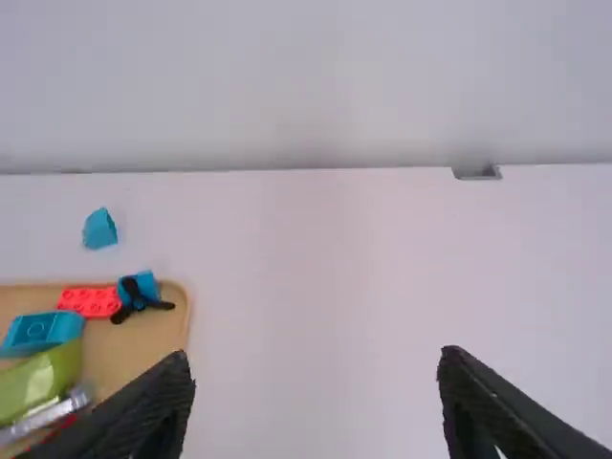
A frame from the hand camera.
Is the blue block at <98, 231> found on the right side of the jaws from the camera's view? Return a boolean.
false
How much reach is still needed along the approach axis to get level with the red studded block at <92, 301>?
0.220 m
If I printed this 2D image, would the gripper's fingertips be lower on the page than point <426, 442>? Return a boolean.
false
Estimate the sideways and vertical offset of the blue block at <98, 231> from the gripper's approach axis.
0.238 m left, then 0.106 m down
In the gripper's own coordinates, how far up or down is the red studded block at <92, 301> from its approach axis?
0.143 m down
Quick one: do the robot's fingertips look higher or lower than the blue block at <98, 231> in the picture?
lower
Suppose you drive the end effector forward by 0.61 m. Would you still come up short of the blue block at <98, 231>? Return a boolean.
false
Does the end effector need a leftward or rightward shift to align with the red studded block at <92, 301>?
left
